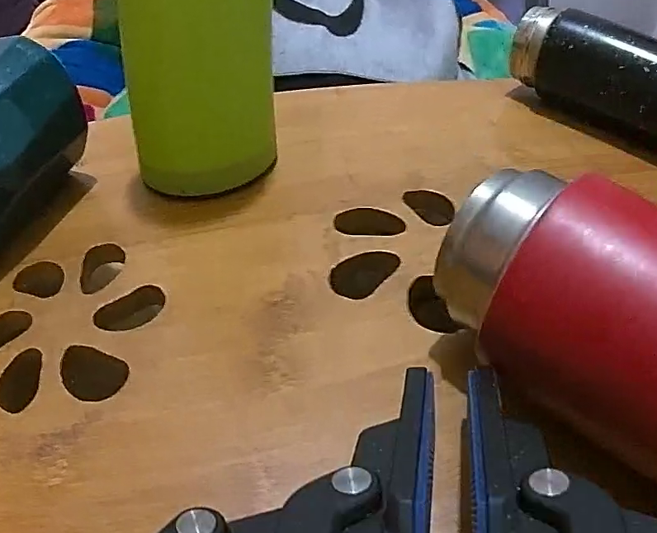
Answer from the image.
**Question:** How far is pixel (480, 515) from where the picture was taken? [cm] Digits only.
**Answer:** 7.2

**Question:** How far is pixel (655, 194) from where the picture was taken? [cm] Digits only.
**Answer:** 21.4

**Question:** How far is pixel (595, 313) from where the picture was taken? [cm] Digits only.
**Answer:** 9.2

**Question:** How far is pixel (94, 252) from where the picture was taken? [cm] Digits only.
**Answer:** 18.9

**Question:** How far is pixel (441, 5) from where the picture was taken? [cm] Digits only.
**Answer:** 46.9

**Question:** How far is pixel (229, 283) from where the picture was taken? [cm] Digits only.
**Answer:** 17.3

